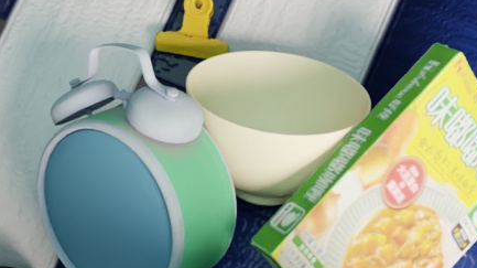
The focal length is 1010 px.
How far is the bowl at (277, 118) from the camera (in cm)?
66.4
